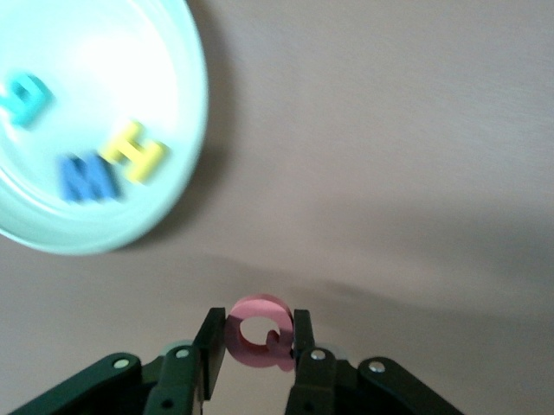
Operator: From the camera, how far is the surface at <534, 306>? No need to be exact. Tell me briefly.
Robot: The camera is 20 cm from the surface at <534, 306>.
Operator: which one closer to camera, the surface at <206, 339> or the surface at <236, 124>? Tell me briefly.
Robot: The surface at <206, 339>, it seems.
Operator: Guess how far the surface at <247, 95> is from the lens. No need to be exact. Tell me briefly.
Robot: Looks like 20 cm.
